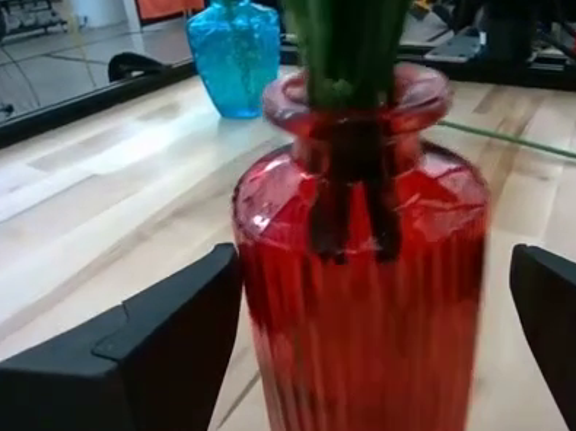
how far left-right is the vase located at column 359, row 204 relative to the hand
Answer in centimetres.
Left by 0.6cm

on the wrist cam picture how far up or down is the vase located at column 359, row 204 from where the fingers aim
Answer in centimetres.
Up by 2.4cm

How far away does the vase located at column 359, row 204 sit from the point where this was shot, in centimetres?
Roughly 8.0cm

